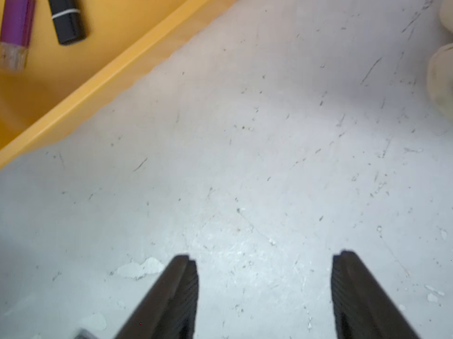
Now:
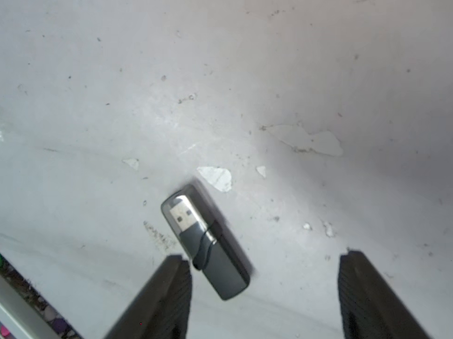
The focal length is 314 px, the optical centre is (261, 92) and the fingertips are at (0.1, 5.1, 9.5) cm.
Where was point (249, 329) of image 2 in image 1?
out of view
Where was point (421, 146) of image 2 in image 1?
[206, 242]
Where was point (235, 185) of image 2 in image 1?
[109, 321]
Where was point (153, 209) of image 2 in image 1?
out of view
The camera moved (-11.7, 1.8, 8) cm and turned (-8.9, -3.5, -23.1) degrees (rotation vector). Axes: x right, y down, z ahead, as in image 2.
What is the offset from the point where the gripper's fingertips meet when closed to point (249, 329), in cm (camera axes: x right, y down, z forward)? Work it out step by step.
Match in image 1: out of view, so can't triangulate
Estimated depth ~ 15.8 cm
Right of the camera ~ -0.6 cm
Down from the camera ~ 11.2 cm
From the fingertips = (right, down, depth) - fingertips = (-0.6, 11.2, 15.8) - (0.1, 5.1, 9.5) = (-0.7, 6.1, 6.3) cm
Is that point where the fingertips would close? no
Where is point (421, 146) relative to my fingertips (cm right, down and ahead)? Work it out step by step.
Match in image 1: (206, 242)
Lens distortion: small
With the camera's turn undone = (206, 242) rotated by (8.9, 3.5, 23.1) degrees = (186, 158)
Shift in x = 186 - 421 = -235 px
Pixels from centre = 186 - 261 = -75 px
Depth = (focal length * move right - pixels from centre * move ahead) / shift = (314 * (-11.7) - (-75) * 8) / (-235) = (-3673.8 - (-600)) / (-235) = -3073.8 / (-235) = 13.1 cm
Right of the camera ~ 6.7 cm
Down from the camera ~ 2.1 cm
From the fingertips = (right, down, depth) - fingertips = (6.7, 2.1, 13.1) - (0.1, 5.1, 9.5) = (6.6, -3.0, 3.6) cm
Is that point where the fingertips would close? no
